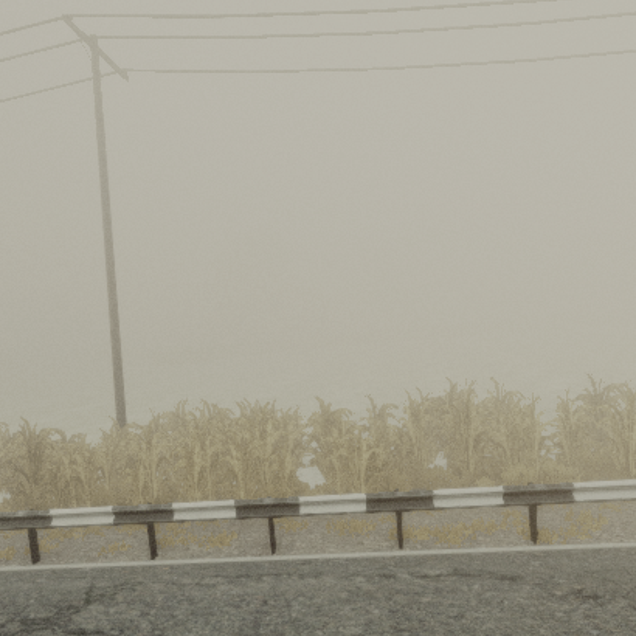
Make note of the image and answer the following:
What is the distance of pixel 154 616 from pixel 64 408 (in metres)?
29.8

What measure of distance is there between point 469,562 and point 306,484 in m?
4.28

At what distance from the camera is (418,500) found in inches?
288

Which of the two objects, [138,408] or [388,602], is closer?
[388,602]

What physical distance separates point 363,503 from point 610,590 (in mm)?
3225

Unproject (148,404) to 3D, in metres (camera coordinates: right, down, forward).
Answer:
(-10.75, 5.61, 30.39)

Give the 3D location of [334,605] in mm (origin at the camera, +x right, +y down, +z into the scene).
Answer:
(194, 3512, 5680)

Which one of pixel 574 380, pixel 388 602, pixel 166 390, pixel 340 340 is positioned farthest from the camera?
pixel 340 340

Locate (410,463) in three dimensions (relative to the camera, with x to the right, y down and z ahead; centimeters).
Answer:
(200, 323, 1064)

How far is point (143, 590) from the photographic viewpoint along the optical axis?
631 cm

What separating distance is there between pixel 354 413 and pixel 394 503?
13653 millimetres

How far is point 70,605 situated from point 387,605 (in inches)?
161

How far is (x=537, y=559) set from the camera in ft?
21.8

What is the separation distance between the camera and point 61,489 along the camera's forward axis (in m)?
9.51

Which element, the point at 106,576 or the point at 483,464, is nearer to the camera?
the point at 106,576

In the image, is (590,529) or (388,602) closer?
(388,602)

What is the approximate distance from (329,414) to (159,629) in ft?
21.6

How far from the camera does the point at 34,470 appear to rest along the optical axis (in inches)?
395

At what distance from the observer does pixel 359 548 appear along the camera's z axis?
24.9ft

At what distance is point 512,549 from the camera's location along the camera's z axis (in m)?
7.00

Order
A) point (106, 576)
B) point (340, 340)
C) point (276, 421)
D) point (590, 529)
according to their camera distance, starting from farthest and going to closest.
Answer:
point (340, 340), point (276, 421), point (590, 529), point (106, 576)

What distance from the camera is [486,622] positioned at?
17.0 feet
